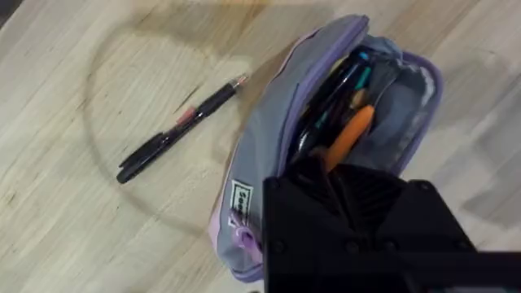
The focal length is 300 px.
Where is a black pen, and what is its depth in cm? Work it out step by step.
Position in the image: (158, 145)
Edge pixels: (116, 178), (244, 74)
Size in pixels = √((244 − 116)² + (178 − 74)²) = 165 px
True size ≈ 14.2 cm
Distance = focal length × true size / size in pixels = 300 × 14.2 / 165 = 25.8 cm
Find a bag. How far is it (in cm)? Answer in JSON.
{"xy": [408, 82], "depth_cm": 20.4}
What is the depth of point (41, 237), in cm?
26.5
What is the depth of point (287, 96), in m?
0.183
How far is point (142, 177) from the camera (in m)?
0.265
